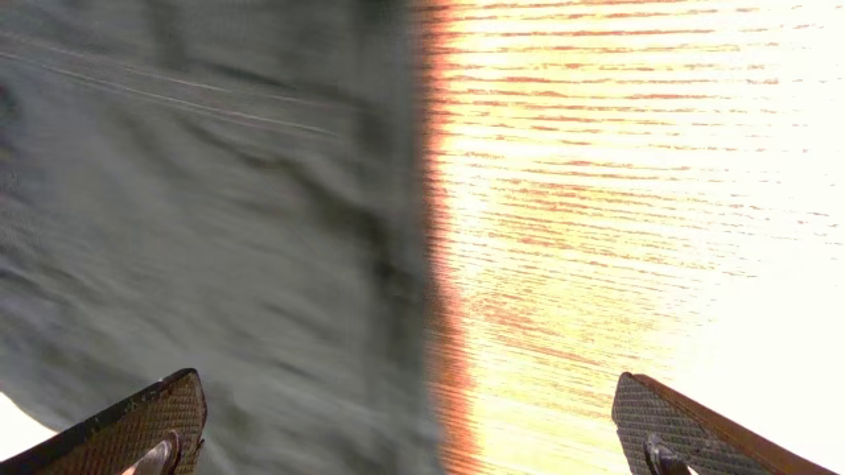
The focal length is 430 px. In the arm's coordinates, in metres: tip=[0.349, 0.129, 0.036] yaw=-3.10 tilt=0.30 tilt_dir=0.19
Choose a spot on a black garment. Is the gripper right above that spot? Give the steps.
Black garment: at (213, 248)
Going straight down, the gripper lands at: (462, 282)
Gap right in the picture ≈ -0.097 m
Gap up in the picture ≈ -0.004 m
Picture right, in the arm's axes = (cos(yaw), sin(yaw)) = (cos(-3.10), sin(-3.10)) = (-0.999, -0.042)
Picture up, in the arm's axes = (-sin(yaw), cos(yaw)) = (0.042, -0.999)
Move = gap right · picture right + gap up · picture up = -0.097 · (-0.999, -0.042) + (-0.004) · (0.042, -0.999) = (0.097, 0.008) m
New position = tip + move = (0.349, 0.129) + (0.097, 0.008) = (0.446, 0.137) m
Length of the move = √(0.097² + 0.008²) = 0.097 m
Lined up (within 0.02 m)? 0.097 ≥ 0.02, so no
